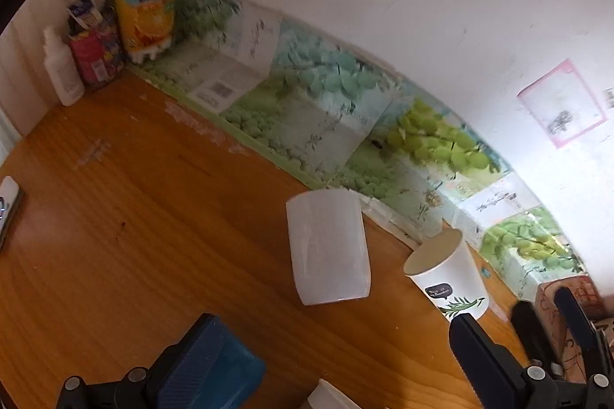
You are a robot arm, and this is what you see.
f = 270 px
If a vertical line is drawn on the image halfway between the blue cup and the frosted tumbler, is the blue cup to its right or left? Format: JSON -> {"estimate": "left"}
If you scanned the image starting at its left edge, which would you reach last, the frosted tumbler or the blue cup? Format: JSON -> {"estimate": "the frosted tumbler"}
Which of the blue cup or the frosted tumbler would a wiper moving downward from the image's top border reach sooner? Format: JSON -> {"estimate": "the frosted tumbler"}
